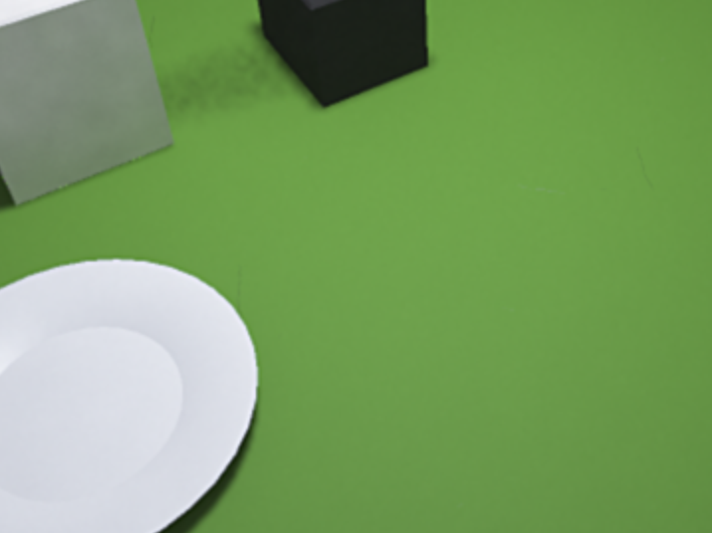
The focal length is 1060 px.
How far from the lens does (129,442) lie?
0.563 meters

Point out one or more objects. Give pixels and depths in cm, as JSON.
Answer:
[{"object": "plate", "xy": [68, 417], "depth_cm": 57.6}]

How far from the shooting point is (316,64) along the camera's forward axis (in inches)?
27.45

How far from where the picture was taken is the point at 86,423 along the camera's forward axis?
573mm

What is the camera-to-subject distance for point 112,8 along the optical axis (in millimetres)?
621

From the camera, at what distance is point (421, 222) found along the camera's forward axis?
651 mm

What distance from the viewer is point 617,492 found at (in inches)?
20.62

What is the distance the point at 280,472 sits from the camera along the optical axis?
1.799 ft

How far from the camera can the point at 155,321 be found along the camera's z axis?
60.8 cm
